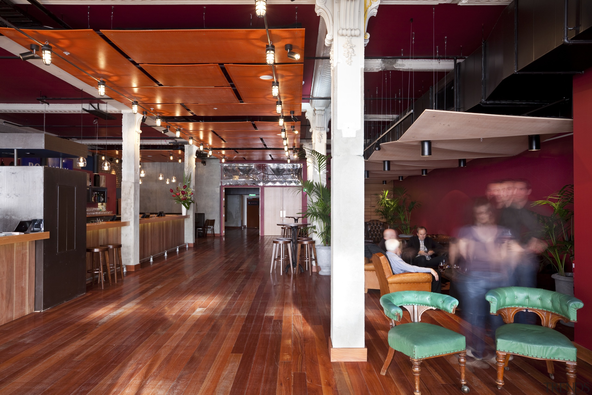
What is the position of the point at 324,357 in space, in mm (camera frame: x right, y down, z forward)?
(284, 1585, 3455)

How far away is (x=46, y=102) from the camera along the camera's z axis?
7797 mm

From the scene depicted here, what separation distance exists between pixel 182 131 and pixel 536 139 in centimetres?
830

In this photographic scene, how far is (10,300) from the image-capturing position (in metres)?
4.54

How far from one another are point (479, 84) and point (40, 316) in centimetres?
664

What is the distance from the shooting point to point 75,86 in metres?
6.43

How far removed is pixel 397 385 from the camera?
2.90m

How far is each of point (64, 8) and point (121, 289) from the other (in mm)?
4424

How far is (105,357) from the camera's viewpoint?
343 centimetres

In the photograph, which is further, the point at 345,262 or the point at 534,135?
the point at 534,135

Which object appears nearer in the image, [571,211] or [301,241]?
[571,211]

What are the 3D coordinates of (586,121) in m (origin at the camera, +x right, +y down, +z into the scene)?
(2.85, -0.75, 3.42)

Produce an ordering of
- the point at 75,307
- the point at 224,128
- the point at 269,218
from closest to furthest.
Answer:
the point at 75,307, the point at 224,128, the point at 269,218

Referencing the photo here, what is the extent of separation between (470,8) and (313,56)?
240cm

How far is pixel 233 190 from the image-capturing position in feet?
68.6

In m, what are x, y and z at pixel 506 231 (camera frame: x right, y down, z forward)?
(2.30, 0.37, 3.80)

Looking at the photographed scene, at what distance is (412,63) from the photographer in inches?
234

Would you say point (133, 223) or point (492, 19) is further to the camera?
point (133, 223)

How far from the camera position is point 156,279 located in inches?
277

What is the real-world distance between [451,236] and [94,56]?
8.30 m

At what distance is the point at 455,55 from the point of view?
18.6ft

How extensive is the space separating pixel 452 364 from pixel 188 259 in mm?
7779

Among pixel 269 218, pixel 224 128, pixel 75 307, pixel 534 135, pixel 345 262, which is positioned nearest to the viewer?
pixel 345 262
